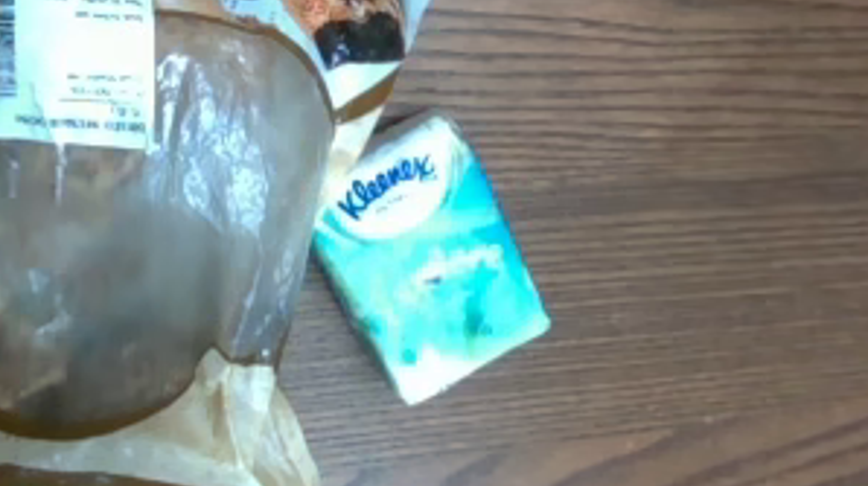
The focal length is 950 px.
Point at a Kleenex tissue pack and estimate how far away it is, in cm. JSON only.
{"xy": [412, 240], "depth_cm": 27.3}
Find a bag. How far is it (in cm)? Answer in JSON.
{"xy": [120, 74], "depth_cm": 22.2}
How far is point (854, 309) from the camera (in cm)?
35.2
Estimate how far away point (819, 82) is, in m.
0.324
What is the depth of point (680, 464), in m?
0.352
